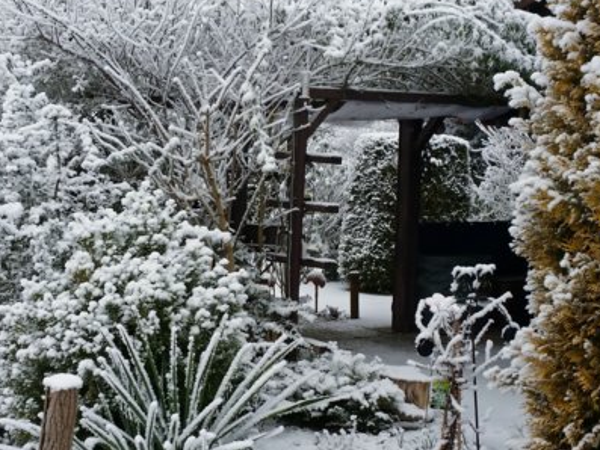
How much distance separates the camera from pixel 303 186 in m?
7.03

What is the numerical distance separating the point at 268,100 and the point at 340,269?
642 cm

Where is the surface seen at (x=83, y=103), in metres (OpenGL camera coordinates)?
(-1.72, 0.97, -7.22)

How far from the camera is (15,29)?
730 centimetres

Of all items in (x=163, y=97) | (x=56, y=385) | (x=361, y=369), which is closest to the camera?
(x=56, y=385)

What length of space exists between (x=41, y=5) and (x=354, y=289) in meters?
5.01

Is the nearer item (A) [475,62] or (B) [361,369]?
(B) [361,369]

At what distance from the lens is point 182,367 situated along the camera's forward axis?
439 cm

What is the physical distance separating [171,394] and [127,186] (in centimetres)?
209

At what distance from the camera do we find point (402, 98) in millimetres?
7254

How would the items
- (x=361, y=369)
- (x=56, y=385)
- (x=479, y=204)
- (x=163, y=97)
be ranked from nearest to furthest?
1. (x=56, y=385)
2. (x=361, y=369)
3. (x=163, y=97)
4. (x=479, y=204)

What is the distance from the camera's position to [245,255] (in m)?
7.17

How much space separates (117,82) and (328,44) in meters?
1.71

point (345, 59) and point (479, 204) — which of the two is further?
point (479, 204)

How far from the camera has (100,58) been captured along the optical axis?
6791 mm

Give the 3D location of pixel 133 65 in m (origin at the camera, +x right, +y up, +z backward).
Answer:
(-1.27, 1.22, -6.97)

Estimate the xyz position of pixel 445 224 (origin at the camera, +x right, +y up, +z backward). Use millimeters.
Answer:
(1557, 7, -9858)

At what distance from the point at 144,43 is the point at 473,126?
1052cm

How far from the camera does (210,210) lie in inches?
246

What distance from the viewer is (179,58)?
6625mm

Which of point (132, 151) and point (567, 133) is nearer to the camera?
point (567, 133)

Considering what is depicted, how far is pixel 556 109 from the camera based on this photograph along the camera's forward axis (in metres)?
3.36

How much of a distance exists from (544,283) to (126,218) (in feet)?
7.83
